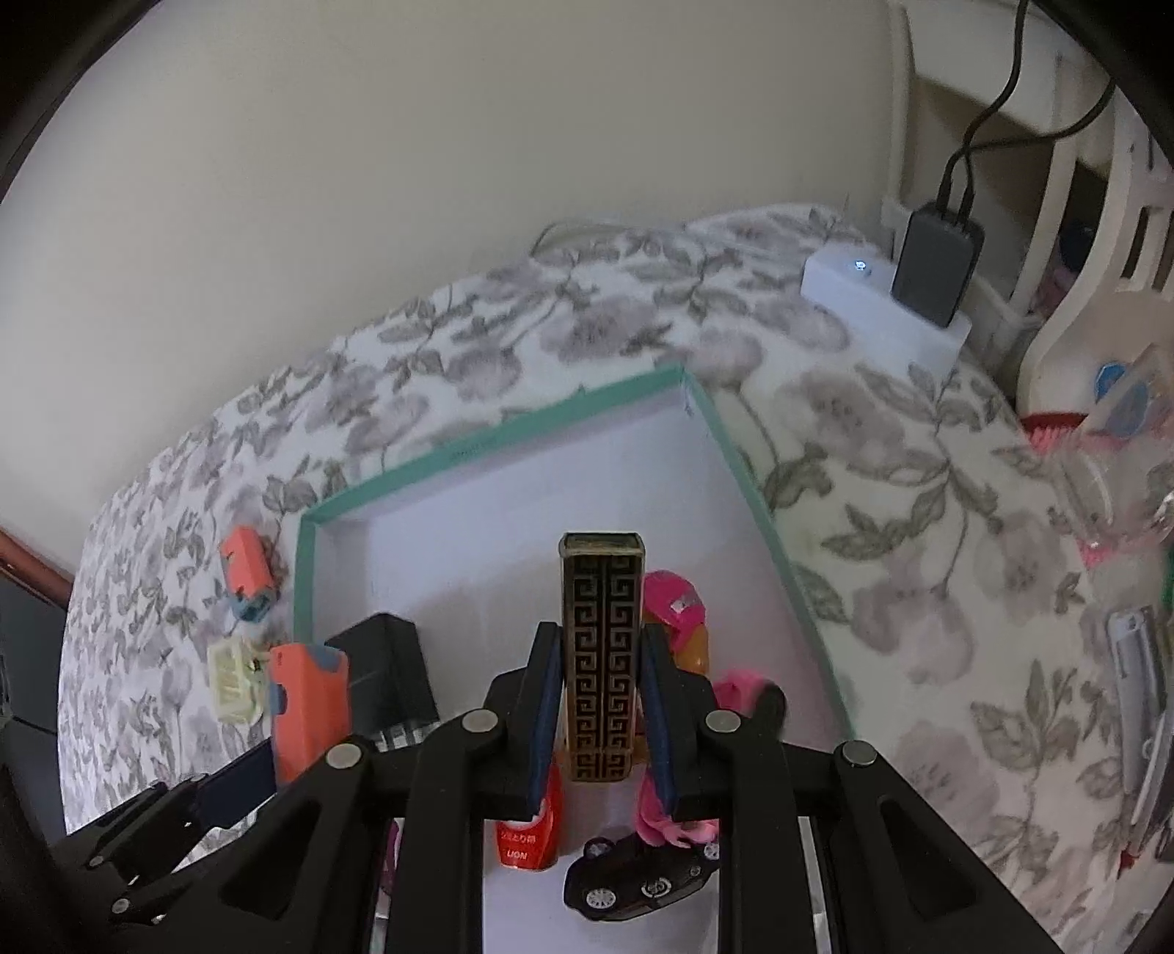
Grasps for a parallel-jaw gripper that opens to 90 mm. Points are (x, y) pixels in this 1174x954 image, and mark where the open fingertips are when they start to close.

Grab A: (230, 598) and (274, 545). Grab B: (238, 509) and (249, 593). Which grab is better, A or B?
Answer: A

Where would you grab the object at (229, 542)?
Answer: [[222, 610], [283, 529]]

